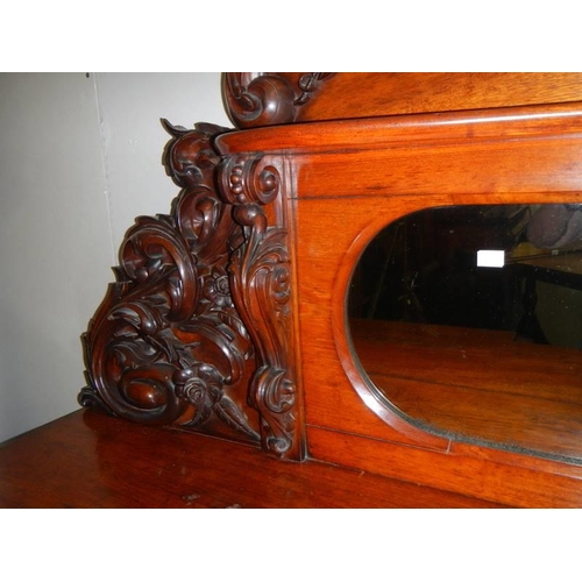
The physical length of the carved floral ornament located at column 200, row 305 comes to roughly 430mm.
The carved floral ornament located at column 200, row 305 is roughly 263mm across.
